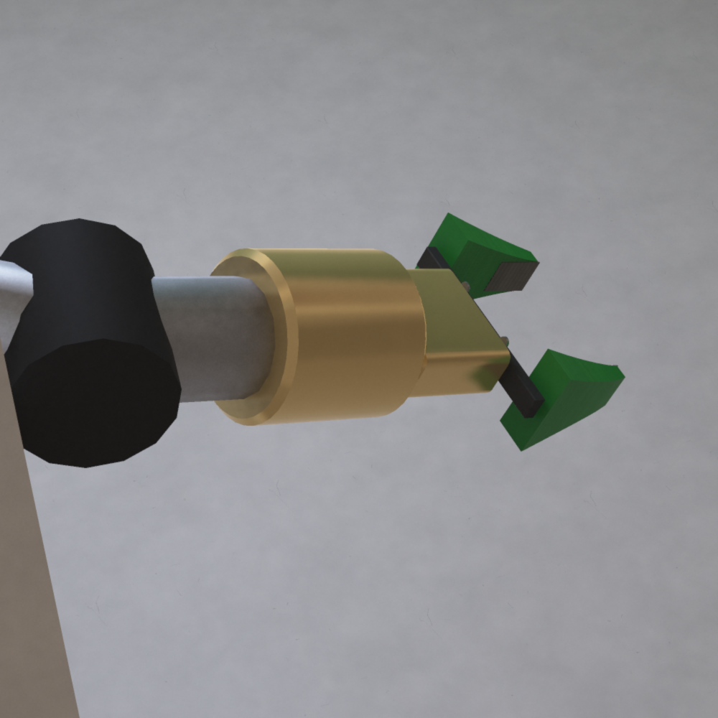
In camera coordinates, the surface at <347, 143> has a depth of 223 cm.
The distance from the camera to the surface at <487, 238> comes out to 82 cm.
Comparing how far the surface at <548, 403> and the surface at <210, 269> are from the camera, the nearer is the surface at <548, 403>.
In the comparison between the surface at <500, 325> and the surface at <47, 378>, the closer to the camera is the surface at <47, 378>.
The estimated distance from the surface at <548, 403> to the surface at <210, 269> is 133 cm.
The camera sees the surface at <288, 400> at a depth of 70 cm.
